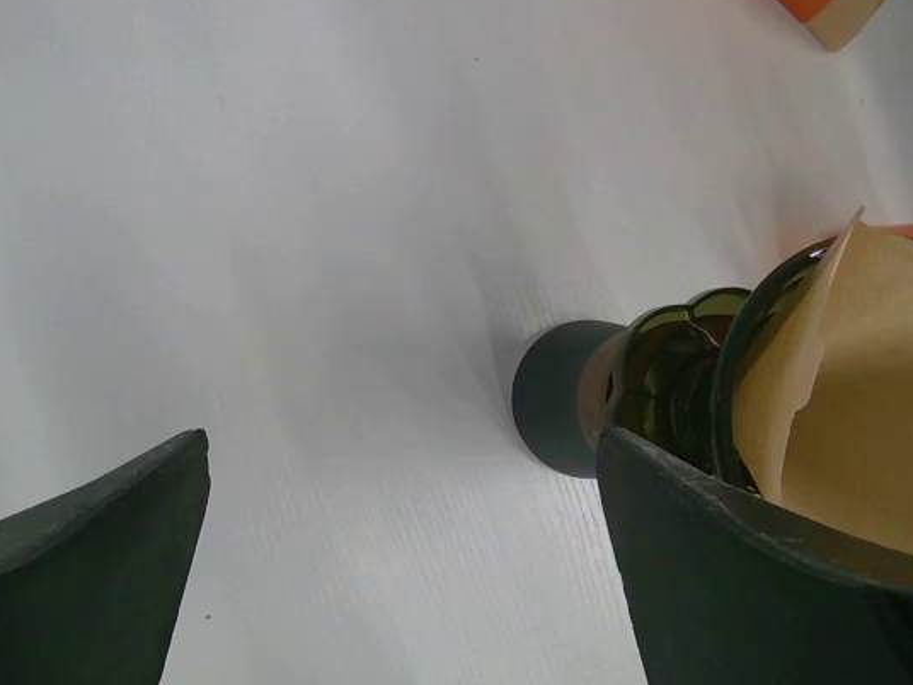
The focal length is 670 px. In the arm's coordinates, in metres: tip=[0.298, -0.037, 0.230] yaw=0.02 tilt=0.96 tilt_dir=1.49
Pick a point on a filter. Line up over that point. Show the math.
Filter: at (855, 401)
Going straight down, the gripper lands at: (351, 424)
Error right in the picture ≈ 0.148 m
Error up in the picture ≈ 0.009 m
Picture right, in the arm's axes = (cos(yaw), sin(yaw)) = (cos(0.02), sin(0.02)) = (1.000, 0.020)
Picture up, in the arm's axes = (-sin(yaw), cos(yaw)) = (-0.020, 1.000)
Move = error right · picture right + error up · picture up = 0.148 · (1.000, 0.020) + 0.009 · (-0.020, 1.000) = (0.148, 0.012) m
New position = tip + move = (0.298, -0.037) + (0.148, 0.012) = (0.446, -0.025) m
Distance to move = √(0.148² + 0.012²) = 0.148 m
Lined up to begin with (within 0.02 m)? 0.148 ≥ 0.02, so no
